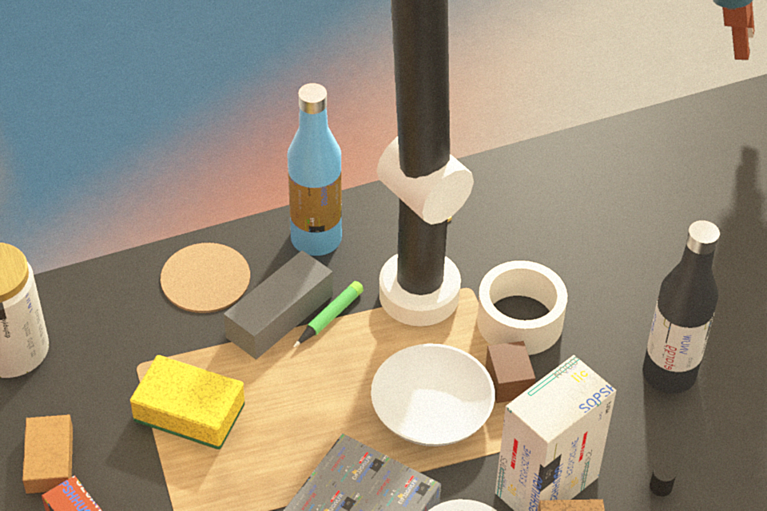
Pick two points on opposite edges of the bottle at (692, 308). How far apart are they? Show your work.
Physical size ≈ 5.9 cm
Opposite edges: (658, 300), (713, 313)
Size in the image = sqrt((713 - 658)^2 + (313 - 300)^2) = 57 px
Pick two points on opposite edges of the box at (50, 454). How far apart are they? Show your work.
Physical size ≈ 4.9 cm
Opposite edges: (24, 454), (71, 454)
Size in the image = 71 - 24 = 47 px
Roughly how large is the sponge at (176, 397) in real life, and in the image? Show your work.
Physical size ≈ 10.9 cm
Opposite edges: (139, 385), (237, 418)
Size in the image = sqrt((237 - 139)^2 + (418 - 385)^2) = 103 px
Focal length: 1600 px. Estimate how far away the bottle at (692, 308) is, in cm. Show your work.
Depth = focal length * physical size / size in the image = 1600 * 5.9 / 57 = 165.6 cm
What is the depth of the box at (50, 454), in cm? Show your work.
Depth = focal length * physical size / size in the image = 1600 * 4.9 / 47 = 166.8 cm
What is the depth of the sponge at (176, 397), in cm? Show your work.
Depth = focal length * physical size / size in the image = 1600 * 10.9 / 103 = 169.3 cm
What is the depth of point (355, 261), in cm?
186.5
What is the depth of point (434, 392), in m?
1.74
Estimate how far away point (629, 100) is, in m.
3.31
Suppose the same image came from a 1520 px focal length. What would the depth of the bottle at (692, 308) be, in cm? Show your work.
Depth = focal length * physical size / size in the image = 1520 * 5.9 / 57 = 157.3 cm
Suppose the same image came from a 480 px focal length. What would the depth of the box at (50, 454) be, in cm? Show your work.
Depth = focal length * physical size / size in the image = 480 * 4.9 / 47 = 50.0 cm
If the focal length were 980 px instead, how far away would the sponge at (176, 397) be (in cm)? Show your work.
Depth = focal length * physical size / size in the image = 980 * 10.9 / 103 = 103.7 cm
